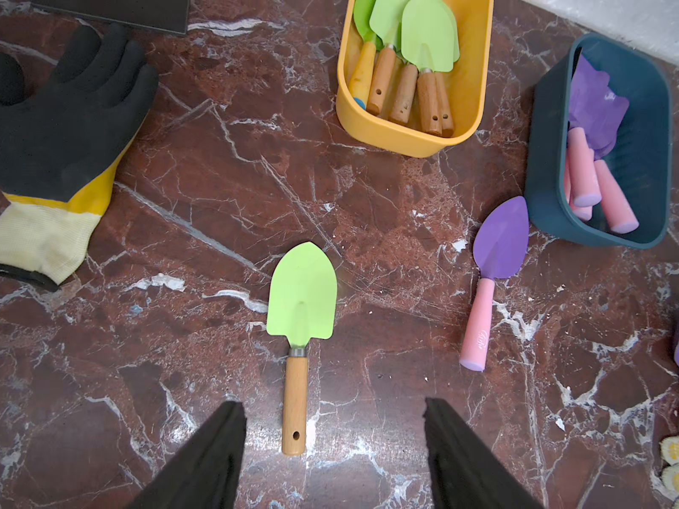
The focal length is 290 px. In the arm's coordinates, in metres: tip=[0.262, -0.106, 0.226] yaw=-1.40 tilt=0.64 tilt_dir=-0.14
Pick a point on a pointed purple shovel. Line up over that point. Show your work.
Pointed purple shovel: pixel (501, 240)
Spot straight below the gripper: (288, 334)
Error right in the image ≈ 0.269 m
Error up in the image ≈ 0.102 m
Image right, in the arm's axes = (cos(yaw), sin(yaw)) = (cos(-1.40), sin(-1.40)) = (0.170, -0.985)
Image up, in the arm's axes = (-sin(yaw), cos(yaw)) = (0.985, 0.170)
Move = error right × image right + error up × image up = 0.269 × (0.170, -0.985) + 0.102 × (0.985, 0.170) = (0.146, -0.248) m
Target = tip + move = (0.262, -0.106) + (0.146, -0.248) = (0.408, -0.354) m
Distance to move = √(0.146² + (-0.248)²) = 0.288 m
Lined up before the move (within 0.02 m)? 0.288 ≥ 0.02, so no
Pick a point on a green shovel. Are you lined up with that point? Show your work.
Green shovel: pixel (301, 295)
Spot straight below the gripper: (288, 334)
Error right in the image ≈ 0.014 m
Error up in the image ≈ 0.037 m
Image right, in the arm's axes = (cos(yaw), sin(yaw)) = (cos(-1.40), sin(-1.40)) = (0.170, -0.985)
Image up, in the arm's axes = (-sin(yaw), cos(yaw)) = (0.985, 0.170)
Move = error right × image right + error up × image up = 0.014 × (0.170, -0.985) + 0.037 × (0.985, 0.170) = (0.039, -0.007) m
Target = tip + move = (0.262, -0.106) + (0.039, -0.007) = (0.301, -0.113) m
Distance to move = √(0.039² + (-0.007)²) = 0.040 m
Lined up (within 0.02 m)? 0.040 ≥ 0.02, so no
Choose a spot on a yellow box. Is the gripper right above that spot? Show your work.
Yellow box: pixel (408, 136)
Spot straight below the gripper: (288, 334)
Error right in the image ≈ 0.116 m
Error up in the image ≈ 0.190 m
Image right, in the arm's axes = (cos(yaw), sin(yaw)) = (cos(-1.40), sin(-1.40)) = (0.170, -0.985)
Image up, in the arm's axes = (-sin(yaw), cos(yaw)) = (0.985, 0.170)
Move = error right × image right + error up × image up = 0.116 × (0.170, -0.985) + 0.190 × (0.985, 0.170) = (0.207, -0.082) m
Target = tip + move = (0.262, -0.106) + (0.207, -0.082) = (0.469, -0.188) m
Distance to move = √(0.207² + (-0.082)²) = 0.223 m
Lined up (within 0.02 m)? 0.223 ≥ 0.02, so no
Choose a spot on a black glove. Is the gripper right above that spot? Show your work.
Black glove: pixel (55, 132)
Spot straight below the gripper: (288, 334)
Error right in the image ≈ -0.209 m
Error up in the image ≈ 0.171 m
Image right, in the arm's axes = (cos(yaw), sin(yaw)) = (cos(-1.40), sin(-1.40)) = (0.170, -0.985)
Image up, in the arm's axes = (-sin(yaw), cos(yaw)) = (0.985, 0.170)
Move = error right × image right + error up × image up = -0.209 × (0.170, -0.985) + 0.171 × (0.985, 0.170) = (0.133, 0.235) m
Target = tip + move = (0.262, -0.106) + (0.133, 0.235) = (0.395, 0.129) m
Distance to move = √(0.133² + 0.235²) = 0.270 m
Lined up (within 0.02 m)? 0.270 ≥ 0.02, so no
